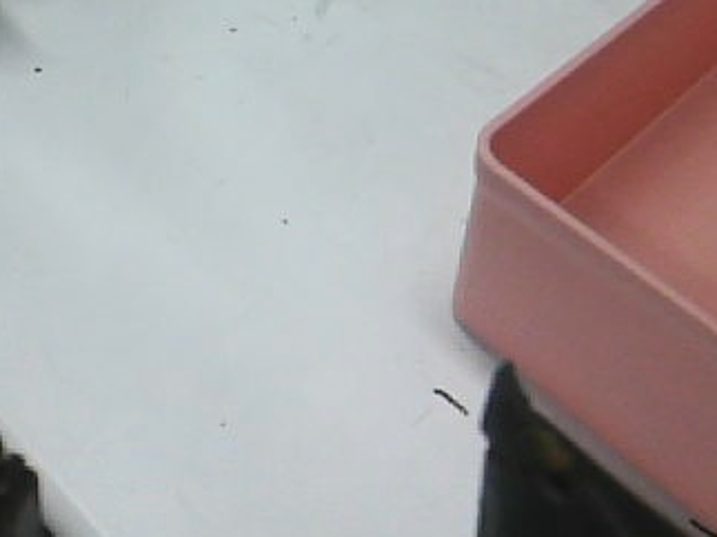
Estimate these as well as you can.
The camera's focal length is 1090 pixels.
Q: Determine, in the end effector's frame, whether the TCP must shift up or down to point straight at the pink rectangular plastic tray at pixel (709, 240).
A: down
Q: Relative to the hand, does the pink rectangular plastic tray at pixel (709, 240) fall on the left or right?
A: right
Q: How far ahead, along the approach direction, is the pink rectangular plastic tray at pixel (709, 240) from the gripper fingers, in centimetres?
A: 32.7
